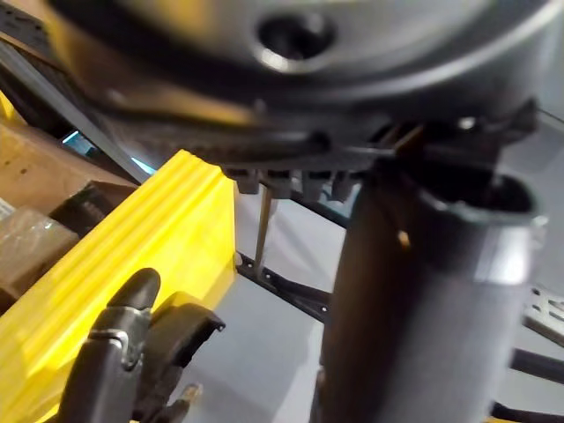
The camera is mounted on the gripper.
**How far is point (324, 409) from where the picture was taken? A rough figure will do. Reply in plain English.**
Maybe 0.07 m.

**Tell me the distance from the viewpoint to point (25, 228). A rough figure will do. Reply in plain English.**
Estimated at 0.31 m.

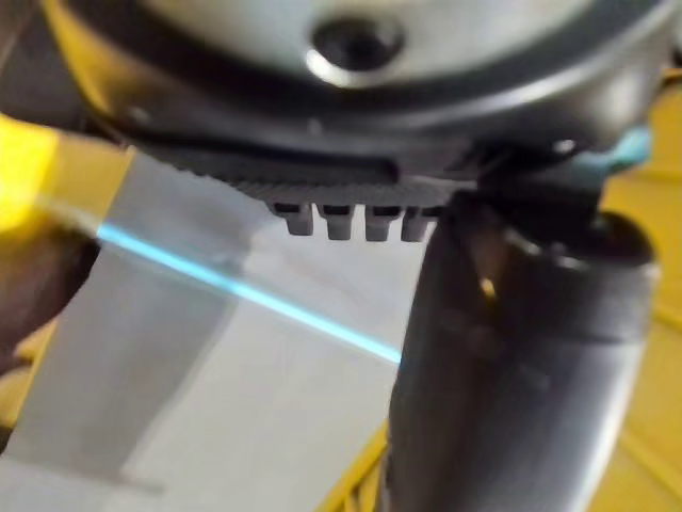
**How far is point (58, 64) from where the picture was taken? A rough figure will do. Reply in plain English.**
Maybe 0.13 m.

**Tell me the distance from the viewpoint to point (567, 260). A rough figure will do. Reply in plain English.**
Estimated at 0.04 m.

